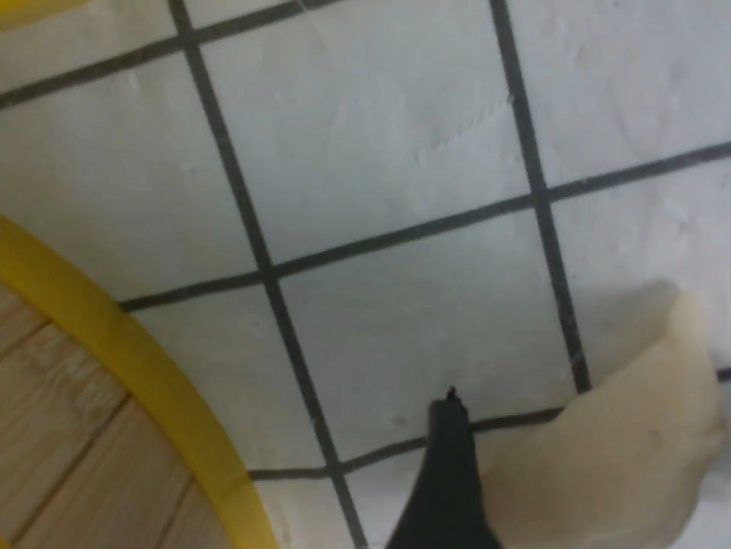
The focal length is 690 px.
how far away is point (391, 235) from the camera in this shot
about 12.4 cm
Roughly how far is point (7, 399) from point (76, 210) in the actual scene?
about 3.8 cm
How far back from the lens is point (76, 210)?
about 12.6 cm
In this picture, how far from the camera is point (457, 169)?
about 12.0 cm
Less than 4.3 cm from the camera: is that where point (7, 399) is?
no
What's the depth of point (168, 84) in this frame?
about 11.9 cm
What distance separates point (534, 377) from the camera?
about 13.0 cm
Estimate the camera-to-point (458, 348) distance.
about 13.0 cm
